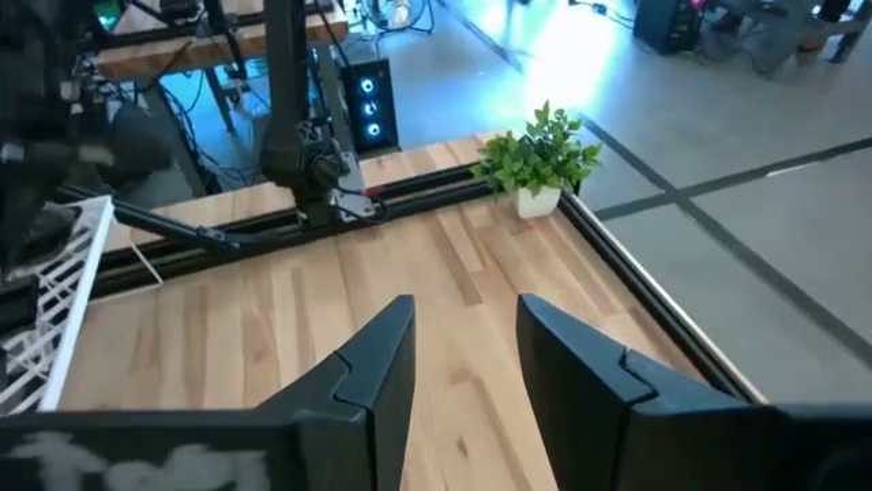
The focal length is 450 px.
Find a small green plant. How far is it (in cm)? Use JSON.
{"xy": [537, 161], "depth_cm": 59.5}
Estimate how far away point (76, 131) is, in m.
0.30
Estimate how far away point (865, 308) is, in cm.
152.2
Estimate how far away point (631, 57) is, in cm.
313.6
